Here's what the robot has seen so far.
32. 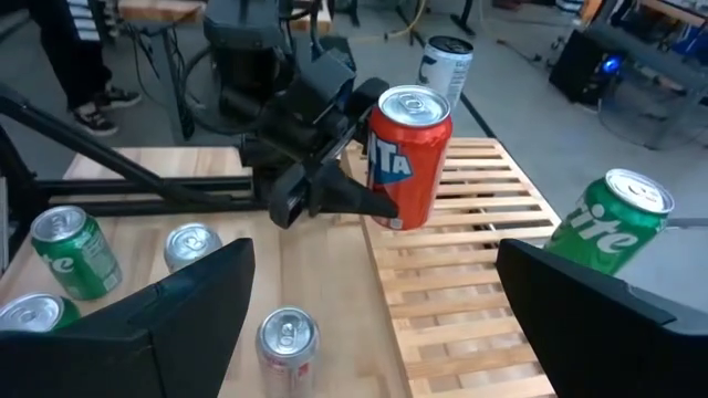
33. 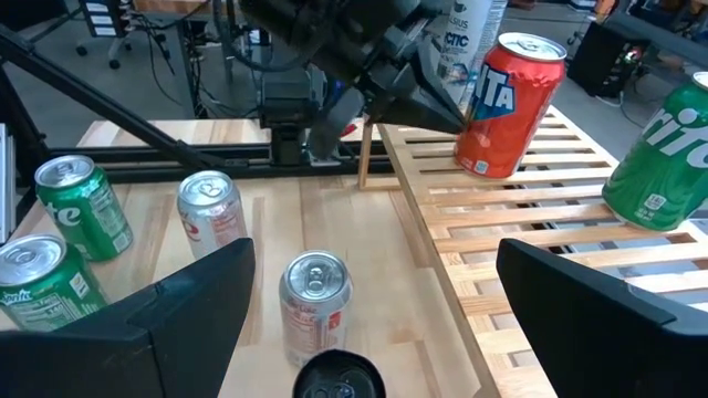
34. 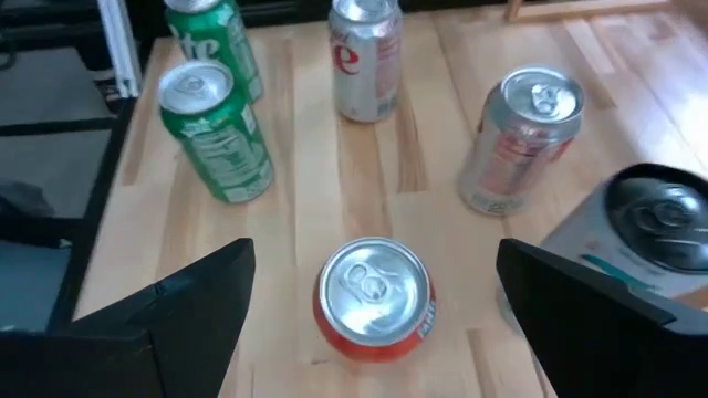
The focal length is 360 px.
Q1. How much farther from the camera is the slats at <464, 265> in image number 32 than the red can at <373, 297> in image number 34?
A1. 21 cm

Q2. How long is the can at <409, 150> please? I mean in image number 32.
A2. 13 cm

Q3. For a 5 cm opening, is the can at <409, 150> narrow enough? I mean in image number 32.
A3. no

